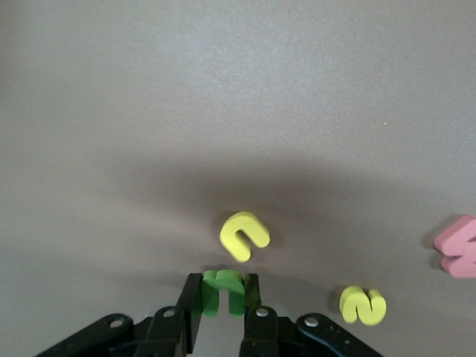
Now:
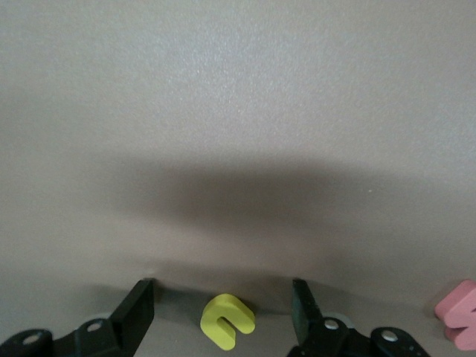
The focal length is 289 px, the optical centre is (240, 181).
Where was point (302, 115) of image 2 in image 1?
[328, 50]
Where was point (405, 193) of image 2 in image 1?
[416, 129]
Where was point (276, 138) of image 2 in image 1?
[302, 70]
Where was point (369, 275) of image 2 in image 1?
[376, 205]
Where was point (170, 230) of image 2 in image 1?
[200, 150]
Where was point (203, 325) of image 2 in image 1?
[223, 239]
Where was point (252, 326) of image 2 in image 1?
[267, 243]
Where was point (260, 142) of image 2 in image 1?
[288, 72]
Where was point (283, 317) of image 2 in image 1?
[295, 240]
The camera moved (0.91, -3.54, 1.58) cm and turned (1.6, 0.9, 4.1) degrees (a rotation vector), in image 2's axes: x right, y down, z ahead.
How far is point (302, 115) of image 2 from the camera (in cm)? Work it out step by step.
Match in image 1: (328, 50)
Lens distortion: small
Without the rotation = (328, 50) rotated by (-1.6, -0.9, -4.1) degrees = (313, 54)
Disparity in y = 54 - 115 = -61 px
Pixels from centre = 54 - 181 = -127 px
Depth = (focal length × move down - pixels from centre × move ahead) / disparity = (289 × (-3.54) - (-127) × 1.58) / (-61) = (-1023.06 - (-200.66)) / (-61) = -822.4 / (-61) = 13.5 cm
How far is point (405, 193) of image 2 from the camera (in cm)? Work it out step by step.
Match in image 1: (416, 129)
Lens distortion: small
Without the rotation = (416, 129) rotated by (-1.6, -0.9, -4.1) degrees = (405, 126)
Disparity in y = 126 - 193 = -67 px
Pixels from centre = 126 - 181 = -55 px
Depth = (focal length × move down - pixels from centre × move ahead) / disparity = (289 × (-3.54) - (-55) × 1.58) / (-67) = (-1023.06 - (-86.9)) / (-67) = -936.16 / (-67) = 14.0 cm
